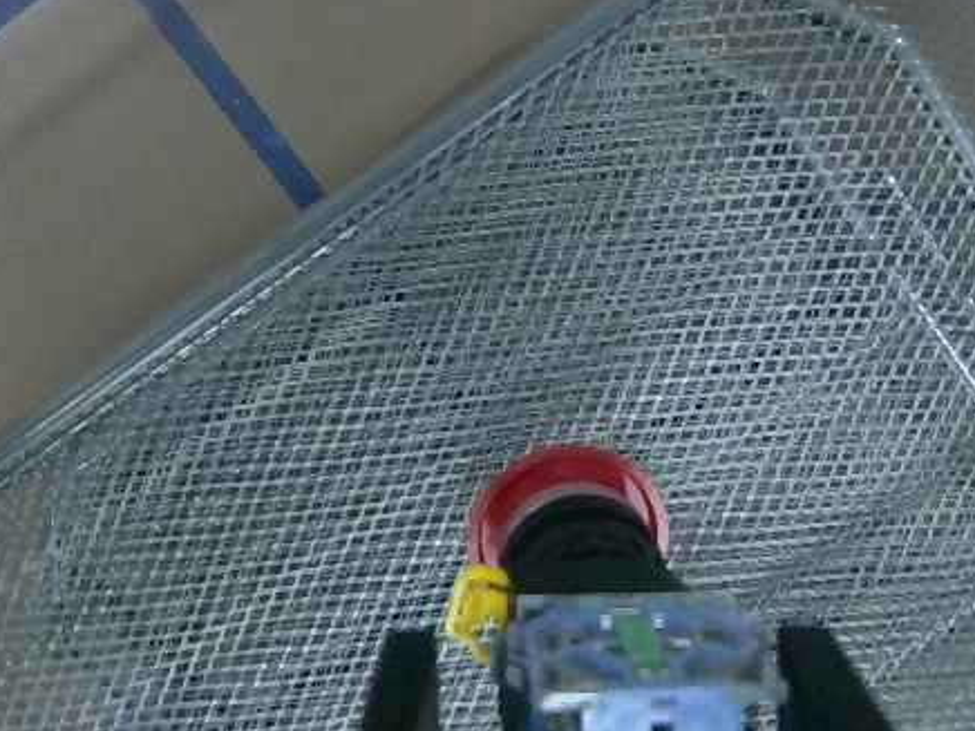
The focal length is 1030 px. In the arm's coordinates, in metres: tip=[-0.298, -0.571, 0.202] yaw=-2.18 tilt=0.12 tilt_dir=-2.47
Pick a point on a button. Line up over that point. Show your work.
Button: pixel (571, 504)
Spot straight below the gripper: (608, 691)
Offset right in the picture: about 0.009 m (measured in the arm's xy plane; from this camera angle, the point appears left of the landing spot)
Offset up in the picture: about 0.000 m
Picture right, in the arm's axes = (cos(yaw), sin(yaw)) = (cos(-2.18), sin(-2.18)) = (-0.572, -0.820)
Picture up, in the arm's axes = (-sin(yaw), cos(yaw)) = (0.820, -0.572)
Move = offset right * picture right + offset up * picture up = 0.009 * (-0.572, -0.820) + 0.000 * (0.820, -0.572) = (-0.005, -0.007) m
Goal = tip + move = (-0.298, -0.571) + (-0.005, -0.007) = (-0.303, -0.578) m
Length of the move = sqrt((-0.005)^2 + (-0.007)^2) = 0.009 m
Lined up already (within 0.02 m)? 0.009 < 0.02, so yes
